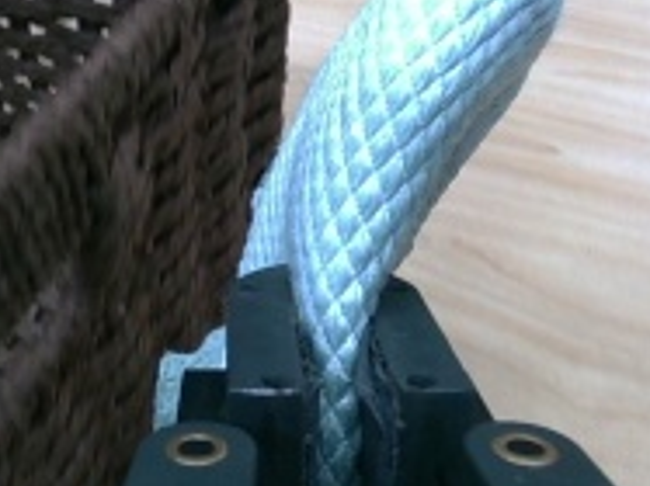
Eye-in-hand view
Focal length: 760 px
Input: Is the spot at (484,12) or is the spot at (168,473) the farther one from the camera?
Output: the spot at (484,12)
Input: Is the spot at (439,400) or is the spot at (623,81) the farther one from the camera?
Output: the spot at (623,81)
Input: Is the spot at (446,203) or is the spot at (15,210) the farther one from the camera?
Output: the spot at (446,203)
Input: Is the spot at (123,168) or is the folded light blue quilted cloth near (422,74) the farther one from the camera?
Output: the spot at (123,168)
Input: Give me the direct distance from the folded light blue quilted cloth near (422,74) to the spot at (446,203).
Output: ~0.183 meters
Input: Please compute the straight-line distance between the spot at (168,473) and the spot at (15,210).
Output: ~0.052 meters
Input: What's the length of the vector from the spot at (439,400) to the spot at (123,168)?
Output: ~0.072 meters
